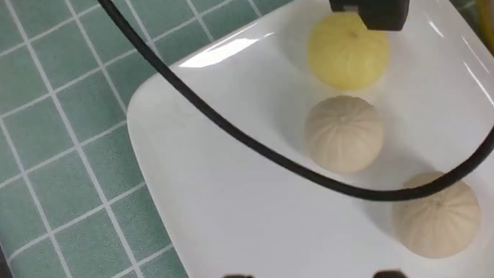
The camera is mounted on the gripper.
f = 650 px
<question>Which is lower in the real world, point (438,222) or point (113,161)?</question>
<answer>It's point (113,161).</answer>
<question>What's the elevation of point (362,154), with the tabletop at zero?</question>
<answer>It's 32mm up.</answer>
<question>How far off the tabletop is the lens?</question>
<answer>It's 424mm up.</answer>
